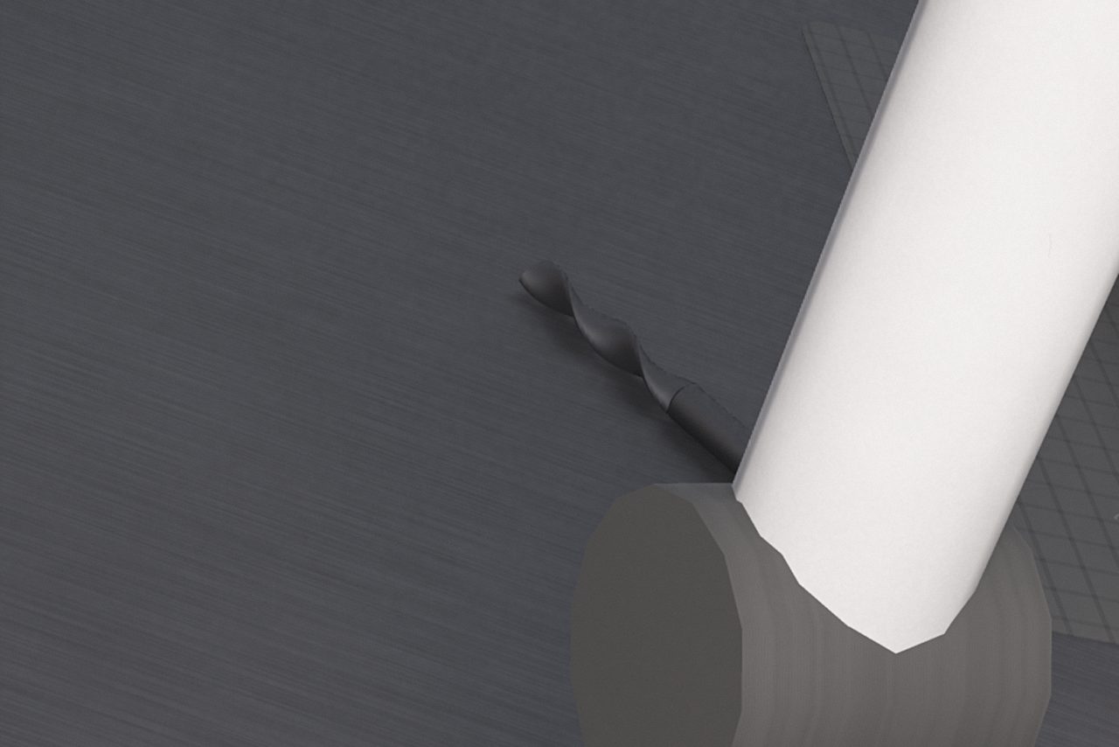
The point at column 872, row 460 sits 38.3 cm from the camera.
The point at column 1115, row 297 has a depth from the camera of 82.9 cm.
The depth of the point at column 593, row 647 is 42.5 cm.
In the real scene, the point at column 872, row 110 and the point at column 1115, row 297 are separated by 11.0 cm, point to point.
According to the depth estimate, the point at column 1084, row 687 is 65.3 cm from the camera.
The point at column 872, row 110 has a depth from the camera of 88.5 cm.
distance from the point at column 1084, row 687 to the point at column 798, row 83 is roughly 29.4 cm
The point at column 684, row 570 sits 40.0 cm from the camera.
